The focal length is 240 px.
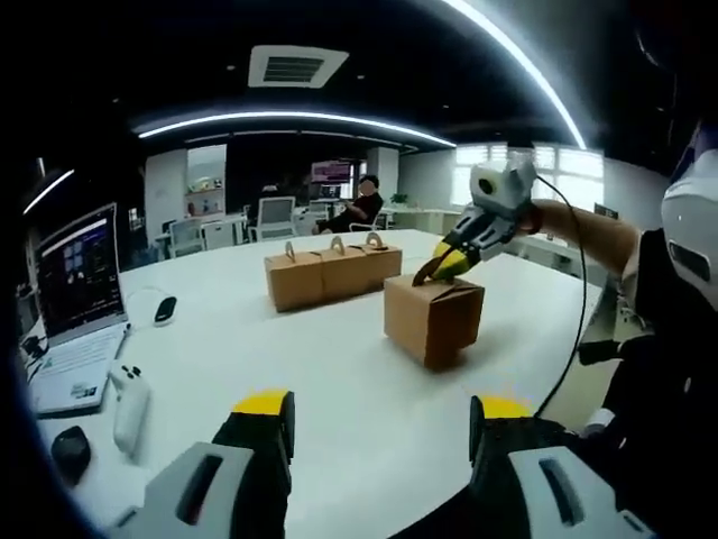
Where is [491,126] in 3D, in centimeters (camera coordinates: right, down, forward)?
(202.9, -284.4, 309.6)

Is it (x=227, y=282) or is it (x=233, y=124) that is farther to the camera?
(x=233, y=124)

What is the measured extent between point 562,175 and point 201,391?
5.17 m

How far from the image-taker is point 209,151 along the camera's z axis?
2.66 m

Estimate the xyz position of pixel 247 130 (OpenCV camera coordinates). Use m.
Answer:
(-2.623, -3.184, 3.490)

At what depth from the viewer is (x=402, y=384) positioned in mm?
255

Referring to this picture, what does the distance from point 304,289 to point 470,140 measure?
5537mm

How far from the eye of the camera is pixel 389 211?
3784 millimetres

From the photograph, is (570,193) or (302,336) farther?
(570,193)

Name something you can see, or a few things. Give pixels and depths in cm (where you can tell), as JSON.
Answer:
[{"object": "black mouse", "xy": [72, 454]}, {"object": "lone brown paper box", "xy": [434, 318], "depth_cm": 25.0}, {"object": "white controller", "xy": [130, 405]}, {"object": "white table", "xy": [337, 382], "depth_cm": 25.5}, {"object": "open laptop", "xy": [77, 281]}]

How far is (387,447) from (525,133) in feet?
17.19

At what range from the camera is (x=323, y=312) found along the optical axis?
412mm

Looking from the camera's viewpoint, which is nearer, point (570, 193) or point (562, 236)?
point (562, 236)

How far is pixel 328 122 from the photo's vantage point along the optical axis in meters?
3.94

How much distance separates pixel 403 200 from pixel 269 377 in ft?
15.15

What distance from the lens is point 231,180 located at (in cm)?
371.5

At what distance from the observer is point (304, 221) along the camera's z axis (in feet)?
9.95

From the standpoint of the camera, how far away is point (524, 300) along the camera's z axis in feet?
1.58
